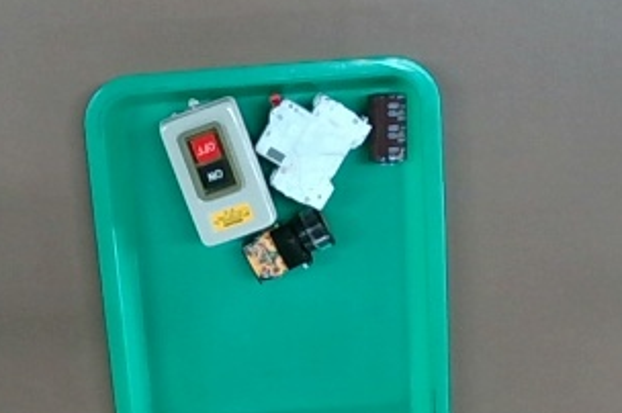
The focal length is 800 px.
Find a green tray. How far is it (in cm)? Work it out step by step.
Pixel: (307, 375)
Endpoints: (102, 284), (445, 260)
Span in the image = √((445 - 102)² + (284 - 260)²) = 344 px
Physical span ≈ 26.5 cm
Depth = focal length · physical span / span in the image = 800 · 26.5 / 344 = 61.6 cm
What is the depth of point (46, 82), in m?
0.607
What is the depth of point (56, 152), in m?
0.617
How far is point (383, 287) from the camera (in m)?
0.634
